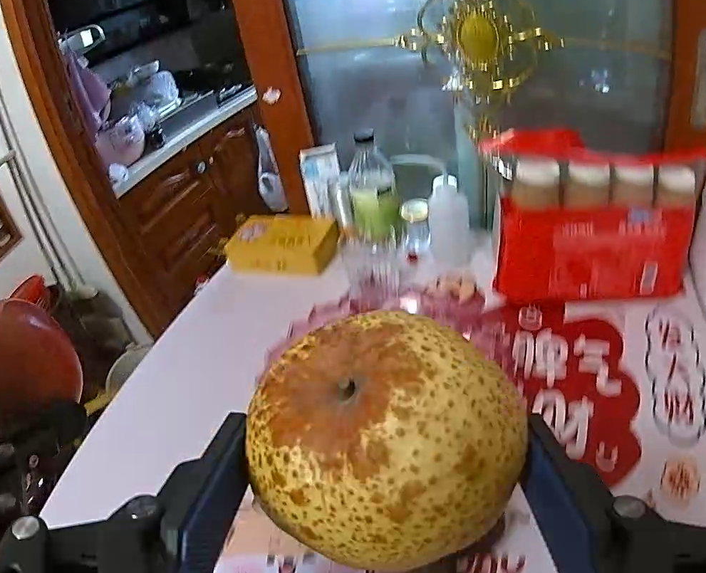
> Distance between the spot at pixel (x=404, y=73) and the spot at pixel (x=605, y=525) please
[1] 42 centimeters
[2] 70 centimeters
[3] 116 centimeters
2
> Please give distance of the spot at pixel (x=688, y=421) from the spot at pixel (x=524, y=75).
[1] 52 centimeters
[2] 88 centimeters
1
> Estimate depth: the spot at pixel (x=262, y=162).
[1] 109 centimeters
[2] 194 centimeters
2
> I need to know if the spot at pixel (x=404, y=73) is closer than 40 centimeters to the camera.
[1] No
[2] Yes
1
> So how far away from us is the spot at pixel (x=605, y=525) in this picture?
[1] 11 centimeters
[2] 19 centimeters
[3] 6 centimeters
3
